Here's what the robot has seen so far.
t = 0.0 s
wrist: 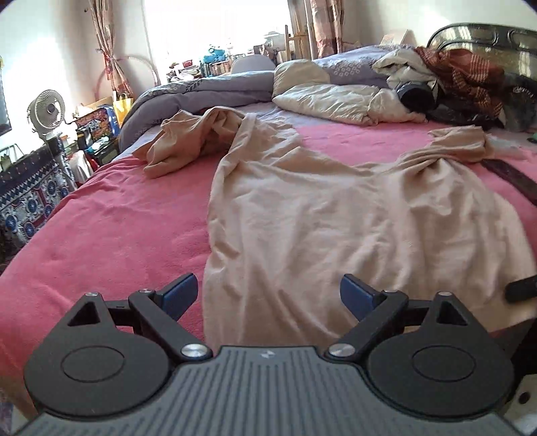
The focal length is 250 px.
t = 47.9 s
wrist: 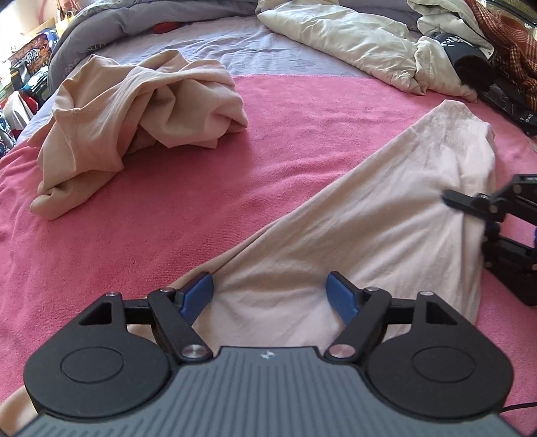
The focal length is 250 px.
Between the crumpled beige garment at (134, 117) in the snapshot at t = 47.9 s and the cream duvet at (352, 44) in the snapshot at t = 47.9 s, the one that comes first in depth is the crumpled beige garment.
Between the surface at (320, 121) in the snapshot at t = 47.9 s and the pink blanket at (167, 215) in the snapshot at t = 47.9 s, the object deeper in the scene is the surface at (320, 121) in the snapshot at t = 47.9 s.
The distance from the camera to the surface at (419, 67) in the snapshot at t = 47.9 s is 325 millimeters.
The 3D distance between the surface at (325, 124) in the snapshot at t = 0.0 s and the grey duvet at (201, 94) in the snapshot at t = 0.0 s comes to 642 millimeters.
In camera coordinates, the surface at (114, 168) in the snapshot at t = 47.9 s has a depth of 187 millimeters.
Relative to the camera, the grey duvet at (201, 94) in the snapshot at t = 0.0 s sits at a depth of 993 millimeters.
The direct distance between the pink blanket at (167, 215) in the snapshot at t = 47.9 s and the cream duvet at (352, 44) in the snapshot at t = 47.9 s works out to 443 millimeters.
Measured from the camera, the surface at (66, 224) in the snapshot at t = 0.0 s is 320 millimeters away.
